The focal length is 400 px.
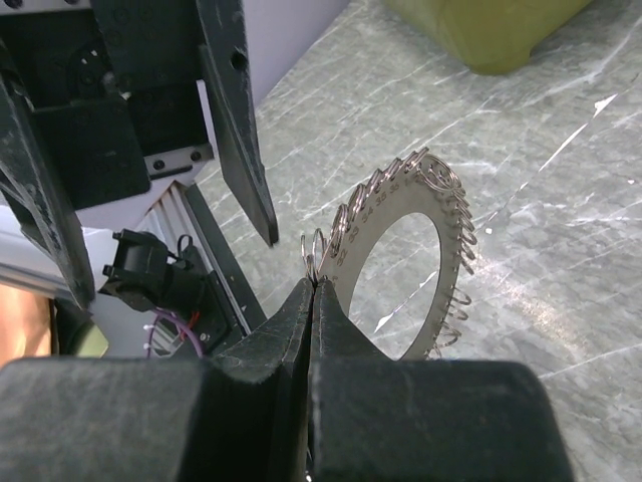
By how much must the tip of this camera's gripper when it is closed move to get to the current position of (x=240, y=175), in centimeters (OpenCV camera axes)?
(-3.4, -4.7, 2.8)

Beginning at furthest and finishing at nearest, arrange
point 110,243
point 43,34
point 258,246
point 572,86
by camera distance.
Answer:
point 258,246 → point 110,243 → point 572,86 → point 43,34

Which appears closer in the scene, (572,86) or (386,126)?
(572,86)

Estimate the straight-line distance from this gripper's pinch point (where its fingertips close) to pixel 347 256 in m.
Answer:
0.020

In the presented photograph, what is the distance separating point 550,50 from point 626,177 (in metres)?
0.183

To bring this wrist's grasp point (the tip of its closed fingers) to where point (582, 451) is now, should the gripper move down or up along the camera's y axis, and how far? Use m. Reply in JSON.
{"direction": "down", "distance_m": 0.133}

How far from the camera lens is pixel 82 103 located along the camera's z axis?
0.176 meters

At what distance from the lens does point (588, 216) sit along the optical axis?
1.121 feet

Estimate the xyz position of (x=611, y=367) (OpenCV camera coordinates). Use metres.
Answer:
(0.210, 0.095, 0.290)

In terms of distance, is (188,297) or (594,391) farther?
(188,297)

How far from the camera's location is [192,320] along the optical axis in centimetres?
56.2

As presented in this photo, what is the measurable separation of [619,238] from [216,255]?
51.3 centimetres

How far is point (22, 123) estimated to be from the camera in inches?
5.63

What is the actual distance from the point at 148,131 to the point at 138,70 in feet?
0.107

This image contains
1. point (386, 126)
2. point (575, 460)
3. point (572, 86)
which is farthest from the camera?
point (386, 126)

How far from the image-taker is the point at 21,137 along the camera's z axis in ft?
0.464

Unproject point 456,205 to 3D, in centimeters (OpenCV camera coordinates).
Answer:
(6.9, -1.8, 21.2)

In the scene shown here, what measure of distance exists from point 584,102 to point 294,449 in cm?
44.4

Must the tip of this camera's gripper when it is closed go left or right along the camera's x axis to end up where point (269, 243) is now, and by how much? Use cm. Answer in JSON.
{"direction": "left", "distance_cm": 2.0}

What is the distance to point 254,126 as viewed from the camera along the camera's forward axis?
0.567 ft

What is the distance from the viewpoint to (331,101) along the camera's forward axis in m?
0.617

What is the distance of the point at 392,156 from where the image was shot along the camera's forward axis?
0.497m

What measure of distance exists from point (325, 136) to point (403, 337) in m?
0.331

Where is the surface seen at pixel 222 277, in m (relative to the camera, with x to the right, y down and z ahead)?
(-0.159, 0.058, 0.589)

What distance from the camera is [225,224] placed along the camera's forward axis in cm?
63.9

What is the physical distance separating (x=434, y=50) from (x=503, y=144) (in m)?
0.199

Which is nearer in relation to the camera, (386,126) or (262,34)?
(386,126)
